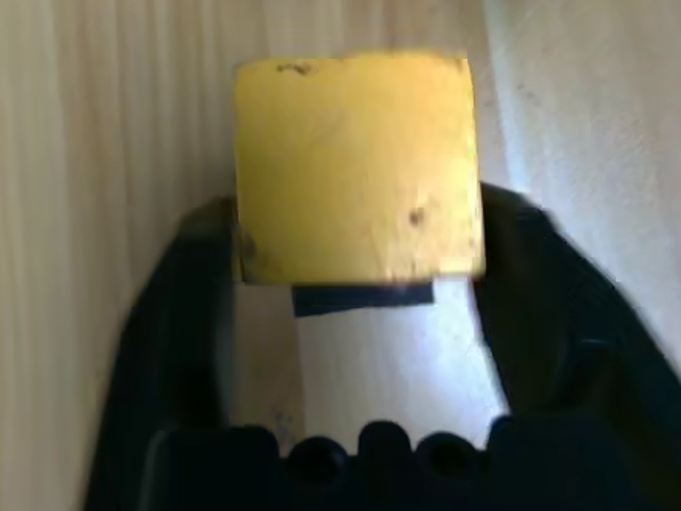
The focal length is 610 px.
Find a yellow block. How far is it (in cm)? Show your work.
Pixel: (356, 168)
Edge pixels: (237, 175), (475, 162)
Size in the image = sqrt((475 - 237)**2 + (175 - 162)**2) = 238 px
Real size ~ 4.1 cm
Depth = focal length * real size / size in the image = 610 * 4.1 / 238 = 10.5 cm
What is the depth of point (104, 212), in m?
0.220
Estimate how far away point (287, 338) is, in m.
0.214
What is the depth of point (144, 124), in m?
0.223
